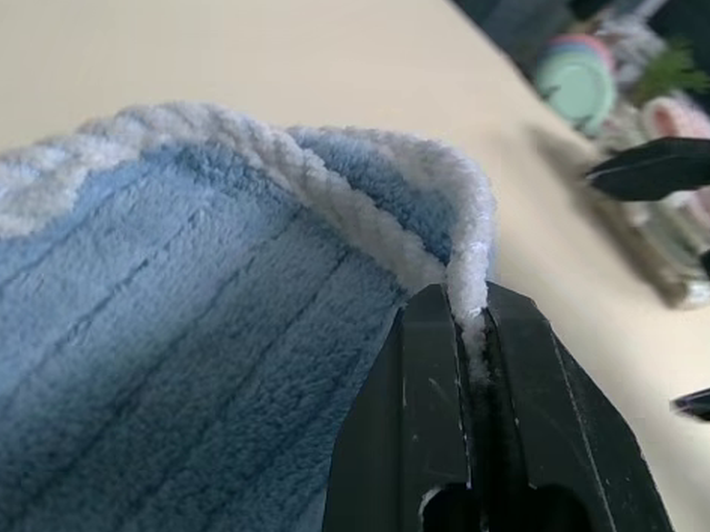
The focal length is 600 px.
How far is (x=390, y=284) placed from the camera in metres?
0.123

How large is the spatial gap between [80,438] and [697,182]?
204mm

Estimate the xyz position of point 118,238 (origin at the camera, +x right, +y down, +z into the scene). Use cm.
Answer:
(-4.7, -0.6, 12.2)

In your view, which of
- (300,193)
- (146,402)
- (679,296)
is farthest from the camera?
(679,296)

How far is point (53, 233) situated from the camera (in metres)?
0.120

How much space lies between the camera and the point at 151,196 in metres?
0.131

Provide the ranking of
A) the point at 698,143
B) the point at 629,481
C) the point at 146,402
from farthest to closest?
the point at 698,143 → the point at 146,402 → the point at 629,481

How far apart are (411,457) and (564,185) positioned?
0.502 meters

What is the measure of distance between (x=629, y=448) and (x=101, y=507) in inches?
3.13

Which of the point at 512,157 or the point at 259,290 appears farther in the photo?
the point at 512,157

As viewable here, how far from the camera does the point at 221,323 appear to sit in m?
0.119

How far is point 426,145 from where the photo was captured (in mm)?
122

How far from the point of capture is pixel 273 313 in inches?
4.79

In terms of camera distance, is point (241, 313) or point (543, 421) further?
point (241, 313)

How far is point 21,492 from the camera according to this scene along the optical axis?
95mm

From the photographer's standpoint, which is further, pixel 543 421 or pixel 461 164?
pixel 461 164

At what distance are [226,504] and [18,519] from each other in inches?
1.18

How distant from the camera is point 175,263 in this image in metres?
0.122

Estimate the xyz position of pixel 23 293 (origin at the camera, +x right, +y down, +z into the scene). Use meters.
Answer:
(-0.059, 0.005, 0.110)

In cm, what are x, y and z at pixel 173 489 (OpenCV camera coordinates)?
(-3.0, 3.7, 10.1)

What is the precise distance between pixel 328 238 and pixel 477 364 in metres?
0.061

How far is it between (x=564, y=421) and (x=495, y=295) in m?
0.026

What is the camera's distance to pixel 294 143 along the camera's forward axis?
0.451 ft
